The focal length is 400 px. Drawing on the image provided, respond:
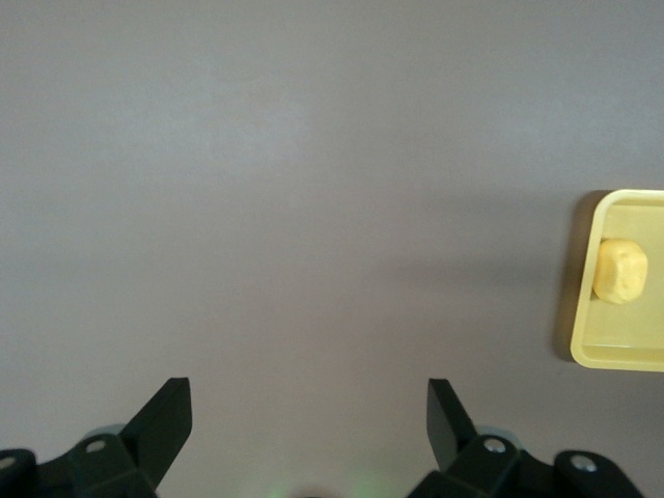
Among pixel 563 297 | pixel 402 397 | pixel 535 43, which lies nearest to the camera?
pixel 535 43

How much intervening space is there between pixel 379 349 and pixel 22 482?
547 millimetres

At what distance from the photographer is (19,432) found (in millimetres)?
687

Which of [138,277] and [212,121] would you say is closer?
[212,121]

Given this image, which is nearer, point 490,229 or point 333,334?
point 490,229

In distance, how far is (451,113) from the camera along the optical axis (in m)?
0.54

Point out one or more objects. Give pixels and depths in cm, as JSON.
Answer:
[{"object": "potato", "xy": [620, 269], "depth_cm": 52.5}]

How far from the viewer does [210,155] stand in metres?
0.57

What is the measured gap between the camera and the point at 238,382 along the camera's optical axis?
641 millimetres

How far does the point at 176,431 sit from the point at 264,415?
55.4 cm

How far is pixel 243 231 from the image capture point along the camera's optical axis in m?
0.59

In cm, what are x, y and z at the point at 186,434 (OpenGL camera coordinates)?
(-5.4, -6.6, -14.6)

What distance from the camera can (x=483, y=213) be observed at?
1.864 feet

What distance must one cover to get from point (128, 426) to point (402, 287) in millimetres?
503

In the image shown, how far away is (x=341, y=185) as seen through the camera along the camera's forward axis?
1.875ft

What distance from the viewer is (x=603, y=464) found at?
9.5cm

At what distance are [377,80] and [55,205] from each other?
507mm

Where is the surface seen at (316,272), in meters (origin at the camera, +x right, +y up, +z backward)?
(-0.027, -0.028, -0.598)
